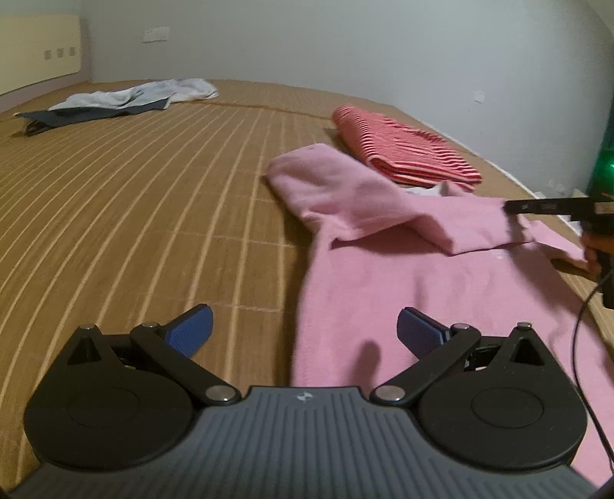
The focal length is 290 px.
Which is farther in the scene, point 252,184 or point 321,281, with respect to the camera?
point 252,184

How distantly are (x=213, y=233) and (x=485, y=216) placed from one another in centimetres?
30.5

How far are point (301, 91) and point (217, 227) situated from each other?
4.034 feet

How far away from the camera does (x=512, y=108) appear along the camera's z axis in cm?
157.8

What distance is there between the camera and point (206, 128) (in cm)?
47.4

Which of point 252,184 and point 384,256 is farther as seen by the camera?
point 252,184

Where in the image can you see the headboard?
(35, 50)

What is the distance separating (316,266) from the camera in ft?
0.621

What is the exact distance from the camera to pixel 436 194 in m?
0.383

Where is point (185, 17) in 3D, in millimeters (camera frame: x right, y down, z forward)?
(-712, -1317, 1194)

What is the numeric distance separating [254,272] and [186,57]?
1736mm

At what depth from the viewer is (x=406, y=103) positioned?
1.573 metres

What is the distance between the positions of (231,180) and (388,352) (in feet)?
0.787

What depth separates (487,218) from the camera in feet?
0.986

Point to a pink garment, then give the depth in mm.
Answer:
[403, 269], 222 mm

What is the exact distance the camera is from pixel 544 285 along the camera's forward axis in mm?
239

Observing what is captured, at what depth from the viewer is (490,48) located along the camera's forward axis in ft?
4.361

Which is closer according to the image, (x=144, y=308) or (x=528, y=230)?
(x=144, y=308)

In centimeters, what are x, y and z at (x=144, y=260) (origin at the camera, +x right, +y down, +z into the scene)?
(-11.8, 1.4, 18.7)
